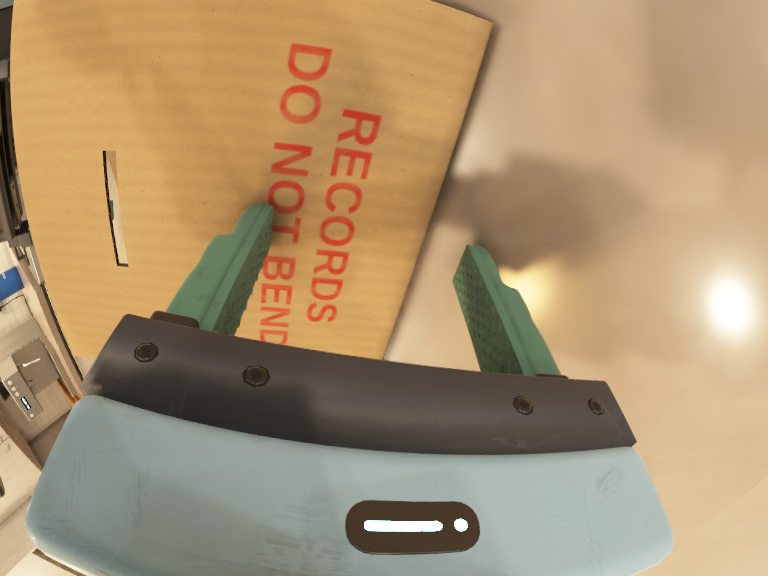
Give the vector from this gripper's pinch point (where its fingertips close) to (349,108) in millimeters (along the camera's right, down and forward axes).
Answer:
(-6, -47, -30)

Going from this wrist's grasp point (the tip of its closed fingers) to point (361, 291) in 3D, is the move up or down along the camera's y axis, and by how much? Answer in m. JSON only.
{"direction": "down", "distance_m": 0.020}

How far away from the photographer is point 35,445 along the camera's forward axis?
1.437 meters

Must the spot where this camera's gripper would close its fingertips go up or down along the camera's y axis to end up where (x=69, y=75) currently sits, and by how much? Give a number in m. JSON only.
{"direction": "up", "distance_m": 0.062}

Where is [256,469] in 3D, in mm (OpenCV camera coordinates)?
(-17, 25, 44)

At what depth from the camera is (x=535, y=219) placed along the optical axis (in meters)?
0.142

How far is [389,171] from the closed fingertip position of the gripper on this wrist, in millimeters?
31

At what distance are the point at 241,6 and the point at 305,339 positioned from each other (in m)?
0.155

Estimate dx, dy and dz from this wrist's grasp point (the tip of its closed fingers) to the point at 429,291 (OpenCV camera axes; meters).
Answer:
(0.029, 0.020, 0.029)

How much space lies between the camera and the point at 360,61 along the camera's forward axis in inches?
4.39

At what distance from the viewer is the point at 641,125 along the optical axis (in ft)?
0.344

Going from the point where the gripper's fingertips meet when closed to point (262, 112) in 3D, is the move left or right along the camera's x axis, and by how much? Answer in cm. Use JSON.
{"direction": "left", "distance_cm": 3.7}

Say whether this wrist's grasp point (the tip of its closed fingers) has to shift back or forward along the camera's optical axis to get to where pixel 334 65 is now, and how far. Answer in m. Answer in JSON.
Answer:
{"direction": "back", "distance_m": 0.041}

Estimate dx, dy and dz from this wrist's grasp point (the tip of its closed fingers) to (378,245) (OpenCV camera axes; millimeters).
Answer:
(4, -1, 9)

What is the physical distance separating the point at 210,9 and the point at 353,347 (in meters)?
0.172

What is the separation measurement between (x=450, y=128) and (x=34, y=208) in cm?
18.9

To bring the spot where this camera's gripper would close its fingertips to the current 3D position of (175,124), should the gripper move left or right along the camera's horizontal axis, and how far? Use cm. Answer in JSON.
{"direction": "left", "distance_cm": 7.0}

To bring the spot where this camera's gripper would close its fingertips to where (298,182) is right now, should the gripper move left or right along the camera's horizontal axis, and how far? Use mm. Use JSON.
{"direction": "left", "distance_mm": 27}

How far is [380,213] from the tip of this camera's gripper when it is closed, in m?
0.014

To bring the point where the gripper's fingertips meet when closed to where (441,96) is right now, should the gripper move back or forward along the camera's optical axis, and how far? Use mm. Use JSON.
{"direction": "back", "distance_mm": 28}
